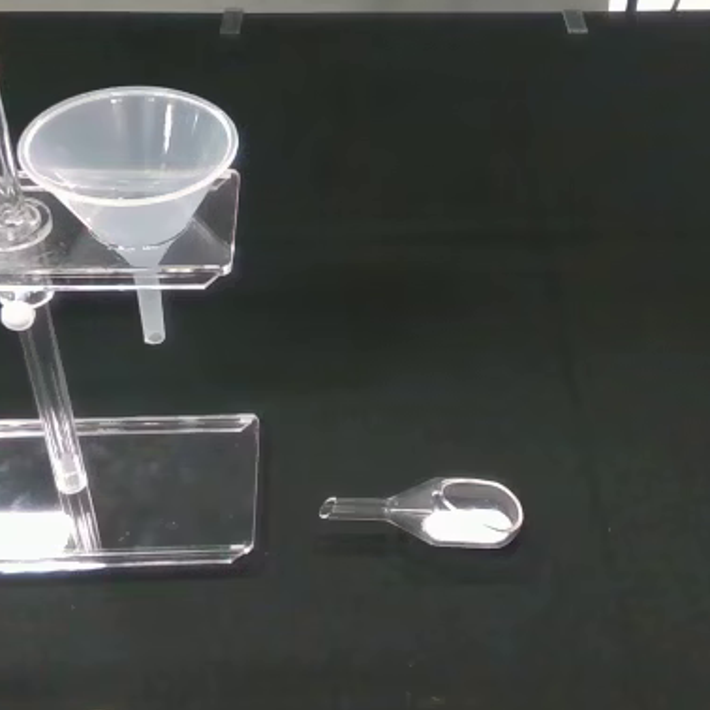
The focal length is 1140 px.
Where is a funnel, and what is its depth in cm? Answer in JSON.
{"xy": [130, 156], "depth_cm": 51.5}
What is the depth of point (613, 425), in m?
0.672
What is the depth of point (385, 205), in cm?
83.2
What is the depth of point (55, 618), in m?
0.567
